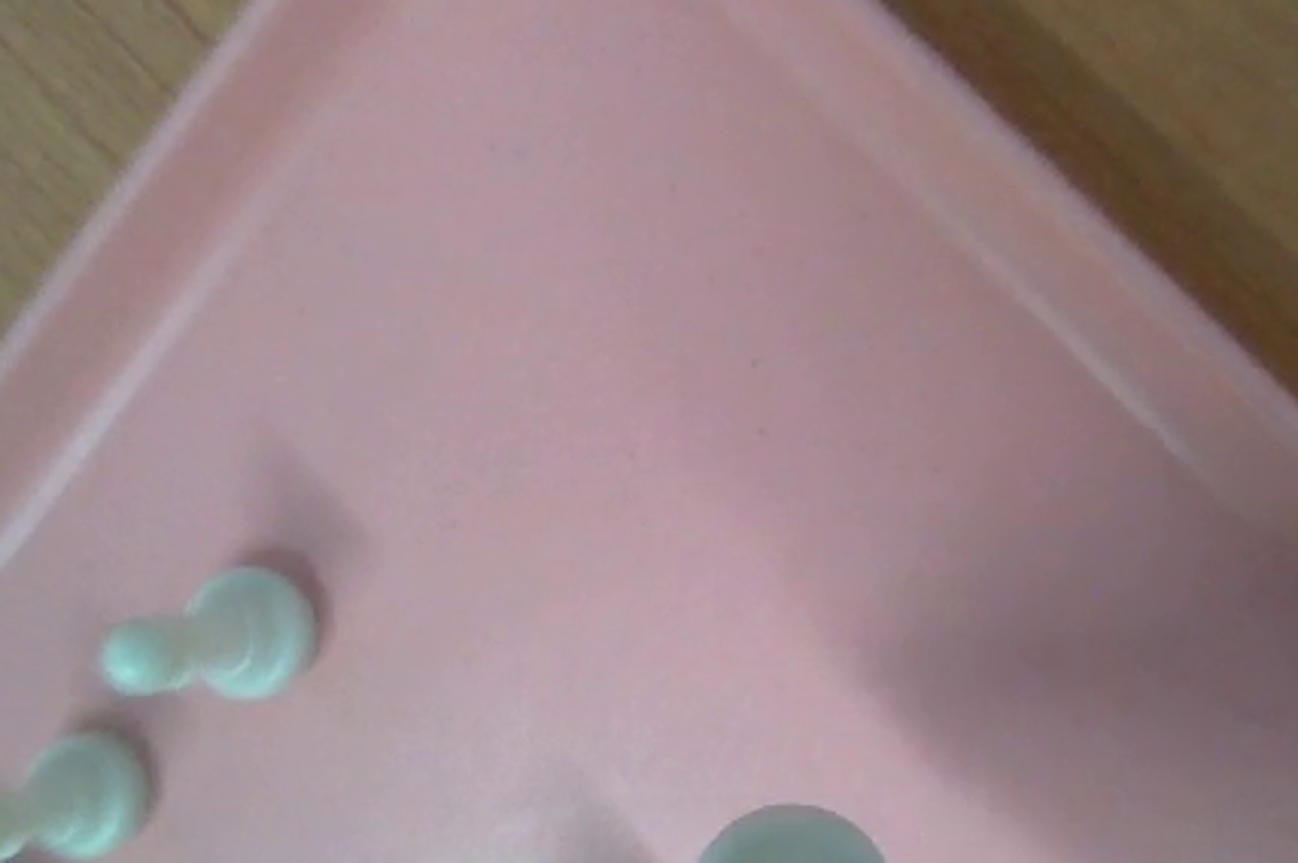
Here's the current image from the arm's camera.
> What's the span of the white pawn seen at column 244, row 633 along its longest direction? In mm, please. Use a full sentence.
The estimated length of the white pawn seen at column 244, row 633 is 22 millimetres.
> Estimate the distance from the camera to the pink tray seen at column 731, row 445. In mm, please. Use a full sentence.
The depth at the pink tray seen at column 731, row 445 is 128 millimetres.
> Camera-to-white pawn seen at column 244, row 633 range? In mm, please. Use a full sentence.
The distance between the lens and the white pawn seen at column 244, row 633 is 136 millimetres.
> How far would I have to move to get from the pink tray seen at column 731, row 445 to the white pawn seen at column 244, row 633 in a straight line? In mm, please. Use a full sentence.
The Euclidean distance from the pink tray seen at column 731, row 445 to the white pawn seen at column 244, row 633 measures 60 millimetres.
